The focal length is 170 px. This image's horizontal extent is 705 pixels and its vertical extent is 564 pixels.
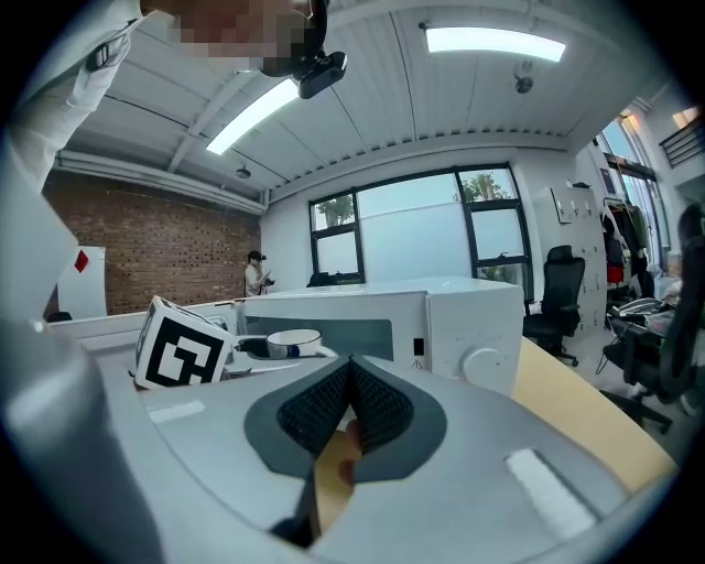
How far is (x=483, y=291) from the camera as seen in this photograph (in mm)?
132

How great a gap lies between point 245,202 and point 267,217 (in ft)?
2.343

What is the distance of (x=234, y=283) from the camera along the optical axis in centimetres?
266.6

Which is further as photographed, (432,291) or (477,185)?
(477,185)

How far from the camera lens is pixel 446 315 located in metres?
0.147

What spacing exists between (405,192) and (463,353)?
9.080 feet

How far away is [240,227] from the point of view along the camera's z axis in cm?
280.7

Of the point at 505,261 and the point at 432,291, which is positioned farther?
the point at 505,261

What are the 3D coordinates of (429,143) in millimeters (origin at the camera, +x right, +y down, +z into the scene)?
(1058, -1906, 1824)

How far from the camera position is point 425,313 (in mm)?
181

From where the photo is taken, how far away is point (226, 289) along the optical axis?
2.513m

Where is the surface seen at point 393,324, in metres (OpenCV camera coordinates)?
(0.049, 0.055, 0.196)

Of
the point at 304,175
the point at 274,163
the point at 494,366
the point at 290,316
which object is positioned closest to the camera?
the point at 494,366

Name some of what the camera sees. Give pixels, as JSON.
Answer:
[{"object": "cup", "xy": [294, 345]}]

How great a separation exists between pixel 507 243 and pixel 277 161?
361.7 centimetres

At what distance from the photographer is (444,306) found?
0.486 feet

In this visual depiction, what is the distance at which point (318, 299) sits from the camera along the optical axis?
0.748 ft

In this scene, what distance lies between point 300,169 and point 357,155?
3.181 feet
